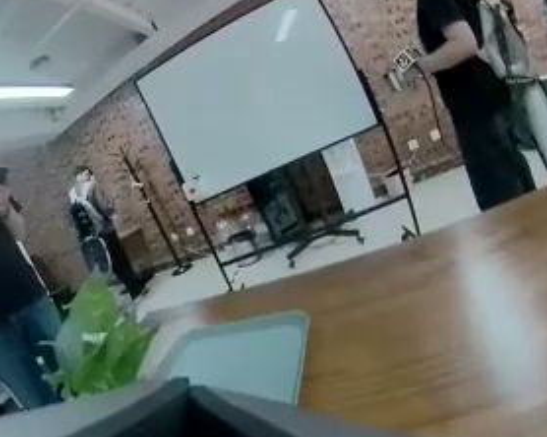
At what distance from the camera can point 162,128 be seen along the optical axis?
1.84 m

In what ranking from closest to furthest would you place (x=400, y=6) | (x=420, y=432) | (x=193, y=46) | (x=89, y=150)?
(x=420, y=432), (x=193, y=46), (x=400, y=6), (x=89, y=150)

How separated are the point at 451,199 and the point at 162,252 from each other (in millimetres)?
3500

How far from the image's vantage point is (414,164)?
3242 millimetres

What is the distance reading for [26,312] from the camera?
32.67 inches

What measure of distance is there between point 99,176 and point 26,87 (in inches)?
72.47

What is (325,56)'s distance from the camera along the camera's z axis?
67.38 inches

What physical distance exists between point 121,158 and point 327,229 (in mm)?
2947

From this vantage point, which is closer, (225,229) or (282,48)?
(282,48)

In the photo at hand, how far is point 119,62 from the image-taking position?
10.900 feet

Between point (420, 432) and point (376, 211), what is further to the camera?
point (376, 211)

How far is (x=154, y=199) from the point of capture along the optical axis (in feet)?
12.49

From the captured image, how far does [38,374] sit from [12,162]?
14.683ft

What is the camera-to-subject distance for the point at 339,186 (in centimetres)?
298.0

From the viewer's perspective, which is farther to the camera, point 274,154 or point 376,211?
point 376,211

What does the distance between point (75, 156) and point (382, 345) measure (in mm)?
4768

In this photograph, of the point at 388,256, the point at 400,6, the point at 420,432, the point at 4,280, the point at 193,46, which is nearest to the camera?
the point at 420,432

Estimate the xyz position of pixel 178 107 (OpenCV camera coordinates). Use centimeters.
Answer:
(-59.2, -73.6, 180.9)

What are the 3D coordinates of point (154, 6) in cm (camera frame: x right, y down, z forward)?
(-127.2, -258.0, 296.1)

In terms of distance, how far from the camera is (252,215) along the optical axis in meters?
3.22

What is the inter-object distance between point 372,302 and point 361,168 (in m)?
2.61

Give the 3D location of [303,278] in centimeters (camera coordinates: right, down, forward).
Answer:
(6.2, 11.8, 59.9)

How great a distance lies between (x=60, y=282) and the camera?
440.1 cm
